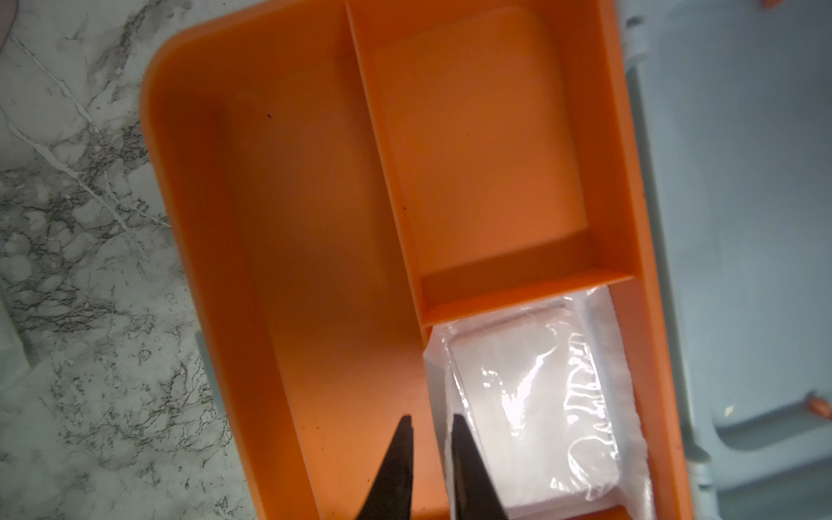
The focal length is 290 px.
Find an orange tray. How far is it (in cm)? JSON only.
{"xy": [394, 157], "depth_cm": 11.7}
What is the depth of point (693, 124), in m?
0.108
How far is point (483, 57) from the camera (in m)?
0.109
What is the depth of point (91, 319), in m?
0.250
